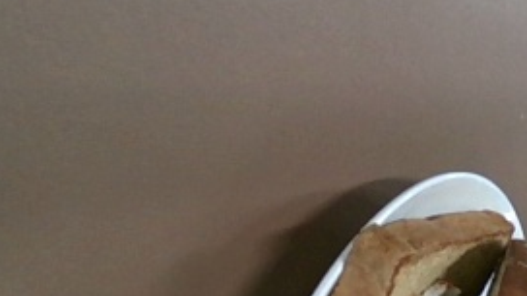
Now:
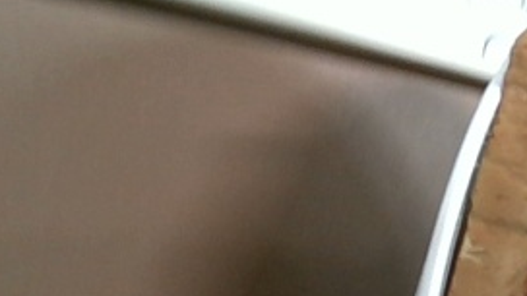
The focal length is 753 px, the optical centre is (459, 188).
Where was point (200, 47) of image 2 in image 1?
out of view
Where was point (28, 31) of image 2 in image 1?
out of view
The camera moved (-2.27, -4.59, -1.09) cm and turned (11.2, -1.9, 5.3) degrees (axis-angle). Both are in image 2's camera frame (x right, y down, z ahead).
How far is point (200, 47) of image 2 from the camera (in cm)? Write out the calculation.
In image 1: out of view, so can't triangulate
Depth by eye ≈ 18.6 cm
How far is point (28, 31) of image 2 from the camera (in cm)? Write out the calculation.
In image 1: out of view, so can't triangulate
Depth by eye ≈ 14.7 cm
